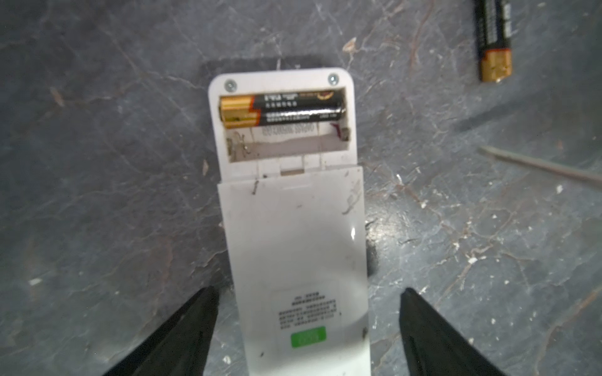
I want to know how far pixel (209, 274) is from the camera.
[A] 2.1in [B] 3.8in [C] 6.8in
B
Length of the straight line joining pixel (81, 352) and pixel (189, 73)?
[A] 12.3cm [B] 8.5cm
A
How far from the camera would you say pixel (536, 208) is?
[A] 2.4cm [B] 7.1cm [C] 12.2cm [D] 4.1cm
C
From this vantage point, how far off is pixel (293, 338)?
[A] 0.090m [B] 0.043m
A
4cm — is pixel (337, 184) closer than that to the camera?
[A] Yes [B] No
B
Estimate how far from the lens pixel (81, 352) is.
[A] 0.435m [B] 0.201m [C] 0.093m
C
